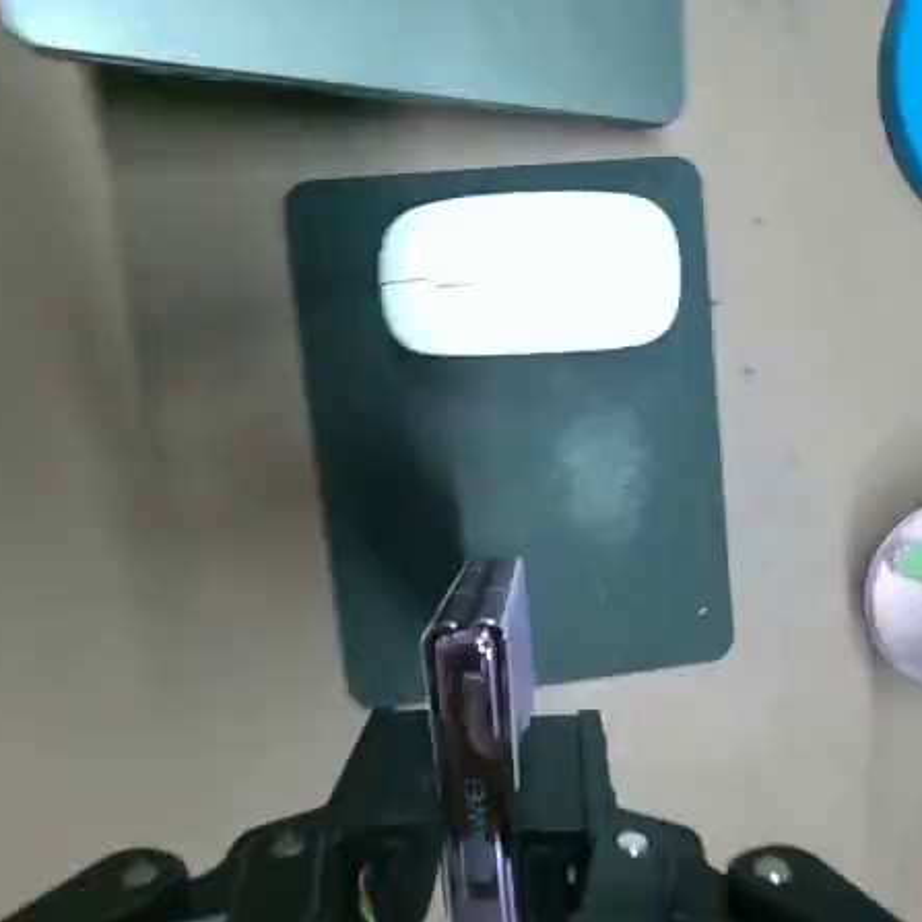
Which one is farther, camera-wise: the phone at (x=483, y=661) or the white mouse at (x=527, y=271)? the white mouse
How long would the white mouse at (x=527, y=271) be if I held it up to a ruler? about 11.4 cm
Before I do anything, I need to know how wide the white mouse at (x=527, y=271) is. about 5.8 cm
